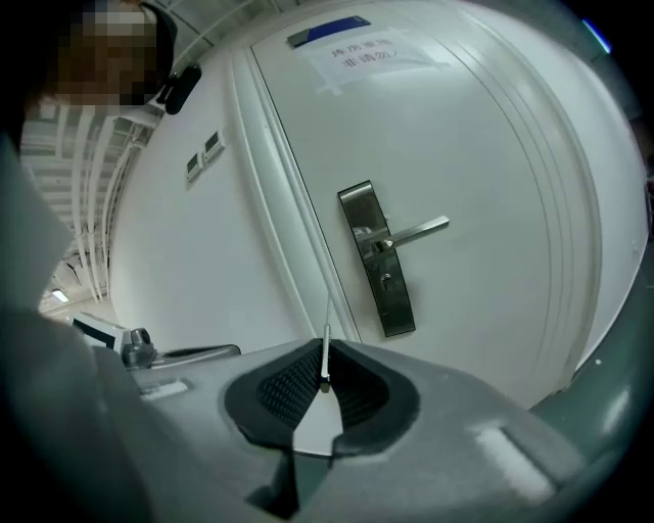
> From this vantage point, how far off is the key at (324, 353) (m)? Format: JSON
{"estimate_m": 0.096}
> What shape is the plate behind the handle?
A tall, narrow rectangle
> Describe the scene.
A fisheye view shows a closed white door with a silver lever handle on a dark, shiny plate and a paper notice near the top. In the foreground, a grey gripper with black textured pads holds a thin metallic item. A person with a blurred face is at the upper left, and two small panels are mounted on the white wall beside the door.
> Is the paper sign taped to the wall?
No, it's taped to the door.
